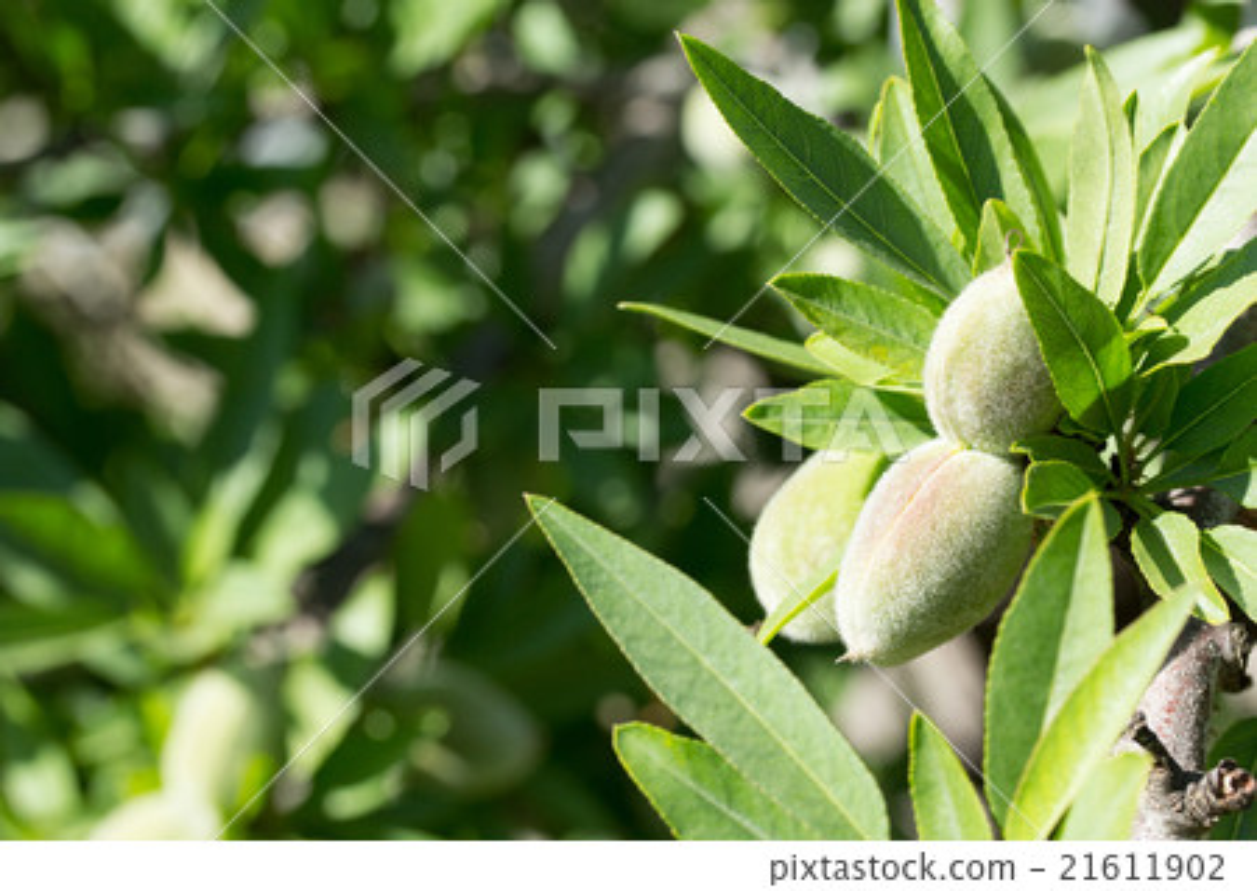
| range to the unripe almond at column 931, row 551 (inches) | 11.7 |
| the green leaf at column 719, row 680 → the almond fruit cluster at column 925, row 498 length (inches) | 1.5 |
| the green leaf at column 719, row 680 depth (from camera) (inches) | 11.6 |
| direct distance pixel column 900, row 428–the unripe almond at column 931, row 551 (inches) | 1.1 |
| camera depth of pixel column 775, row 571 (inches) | 13.0 |
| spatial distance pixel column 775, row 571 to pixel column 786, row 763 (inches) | 1.8 |
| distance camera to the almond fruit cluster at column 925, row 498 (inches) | 11.8 |
